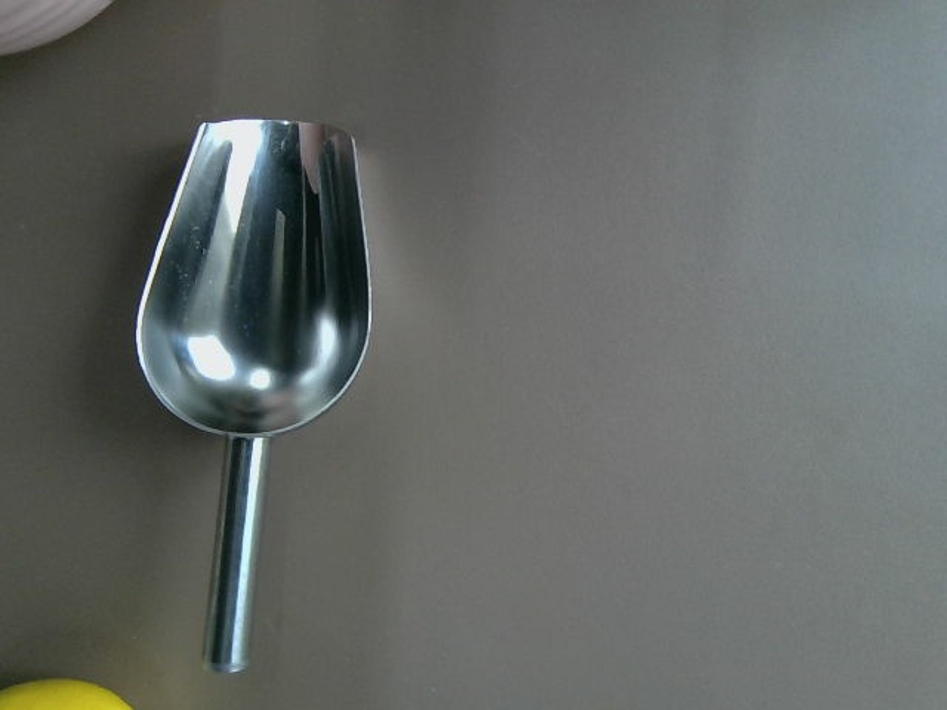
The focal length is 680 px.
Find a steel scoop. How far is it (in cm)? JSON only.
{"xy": [259, 318], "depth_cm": 30.6}
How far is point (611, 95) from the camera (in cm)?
32.3
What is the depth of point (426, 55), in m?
0.322
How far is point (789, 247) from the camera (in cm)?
32.6
